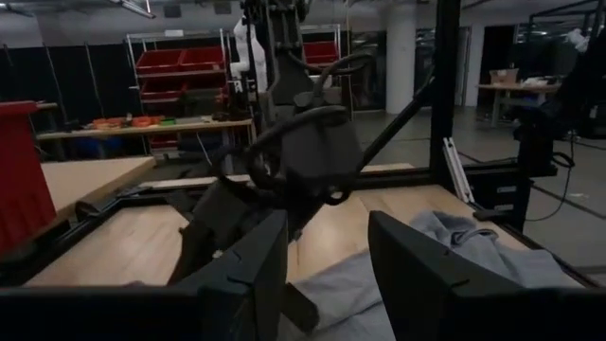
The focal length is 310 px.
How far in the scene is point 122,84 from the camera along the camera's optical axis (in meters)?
4.21

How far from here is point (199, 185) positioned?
0.75 metres

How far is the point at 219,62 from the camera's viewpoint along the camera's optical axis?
4.27 m

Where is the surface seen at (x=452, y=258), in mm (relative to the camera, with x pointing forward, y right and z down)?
(70, 34, 20)

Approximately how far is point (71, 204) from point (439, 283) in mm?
760

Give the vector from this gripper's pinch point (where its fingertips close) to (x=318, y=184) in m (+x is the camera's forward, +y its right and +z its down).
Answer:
(0.117, 0.000, -0.011)

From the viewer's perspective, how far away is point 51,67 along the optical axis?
401.1 centimetres

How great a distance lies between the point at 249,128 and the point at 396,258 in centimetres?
276.9

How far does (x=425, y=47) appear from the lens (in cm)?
483.8

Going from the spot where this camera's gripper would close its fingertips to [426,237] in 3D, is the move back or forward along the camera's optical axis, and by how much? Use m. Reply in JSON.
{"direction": "back", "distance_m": 0.026}

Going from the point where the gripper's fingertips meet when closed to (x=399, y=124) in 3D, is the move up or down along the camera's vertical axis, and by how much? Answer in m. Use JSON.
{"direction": "up", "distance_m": 0.125}

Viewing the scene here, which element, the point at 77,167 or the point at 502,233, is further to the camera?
the point at 77,167

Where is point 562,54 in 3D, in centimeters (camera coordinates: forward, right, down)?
(469.6, 399.2, -184.0)

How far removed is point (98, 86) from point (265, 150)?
5.01 m

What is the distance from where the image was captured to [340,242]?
489 millimetres

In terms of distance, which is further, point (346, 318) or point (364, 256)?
point (364, 256)

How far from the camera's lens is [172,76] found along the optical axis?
4199 millimetres

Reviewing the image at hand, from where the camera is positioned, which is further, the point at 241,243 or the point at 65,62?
the point at 65,62

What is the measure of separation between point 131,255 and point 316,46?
173.99 inches

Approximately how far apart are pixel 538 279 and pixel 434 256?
39.8 cm

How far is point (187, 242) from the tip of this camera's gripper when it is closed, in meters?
0.20

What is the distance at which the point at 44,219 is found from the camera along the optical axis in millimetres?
517

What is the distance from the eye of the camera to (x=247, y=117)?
2.79m

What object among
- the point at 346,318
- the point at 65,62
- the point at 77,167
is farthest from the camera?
the point at 65,62

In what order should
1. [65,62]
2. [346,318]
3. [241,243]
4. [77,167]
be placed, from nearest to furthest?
[241,243], [346,318], [77,167], [65,62]

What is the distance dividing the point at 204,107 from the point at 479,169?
139.50 inches

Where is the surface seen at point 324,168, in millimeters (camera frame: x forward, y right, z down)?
(225, 14, -4)
